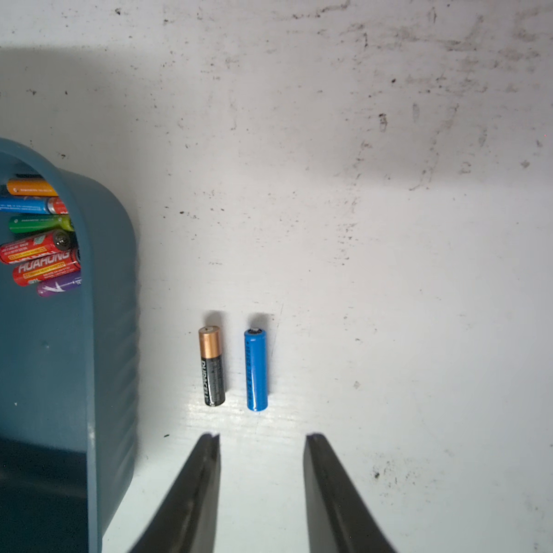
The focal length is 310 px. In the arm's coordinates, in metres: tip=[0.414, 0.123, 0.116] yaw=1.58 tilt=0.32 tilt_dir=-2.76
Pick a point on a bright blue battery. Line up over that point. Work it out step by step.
Bright blue battery: at (255, 368)
Where the gripper would land: (275, 331)
Gap right in the image ≈ -0.011 m
Gap up in the image ≈ -0.020 m
Image right, in the arm's axes = (cos(yaw), sin(yaw)) = (cos(1.58), sin(1.58)) = (-0.009, 1.000)
Image up, in the arm's axes = (-sin(yaw), cos(yaw)) = (-1.000, -0.009)
Move = gap right × image right + gap up × image up = -0.011 × (-0.009, 1.000) + (-0.020) × (-1.000, -0.009) = (0.020, -0.011) m
New position = tip + move = (0.414, 0.123) + (0.020, -0.011) = (0.434, 0.112) m
Distance to move = √(0.020² + (-0.011)²) = 0.023 m
Lined up before the move (within 0.02 m)? 0.023 ≥ 0.02, so no
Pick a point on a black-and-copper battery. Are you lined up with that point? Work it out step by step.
Black-and-copper battery: at (211, 367)
Where the gripper would land: (275, 331)
Gap right in the image ≈ -0.039 m
Gap up in the image ≈ -0.021 m
Image right, in the arm's axes = (cos(yaw), sin(yaw)) = (cos(1.58), sin(1.58)) = (-0.009, 1.000)
Image up, in the arm's axes = (-sin(yaw), cos(yaw)) = (-1.000, -0.009)
Move = gap right × image right + gap up × image up = -0.039 × (-0.009, 1.000) + (-0.021) × (-1.000, -0.009) = (0.021, -0.039) m
New position = tip + move = (0.414, 0.123) + (0.021, -0.039) = (0.435, 0.084) m
Distance to move = √(0.021² + (-0.039)²) = 0.044 m
Lined up (within 0.02 m)? 0.044 ≥ 0.02, so no
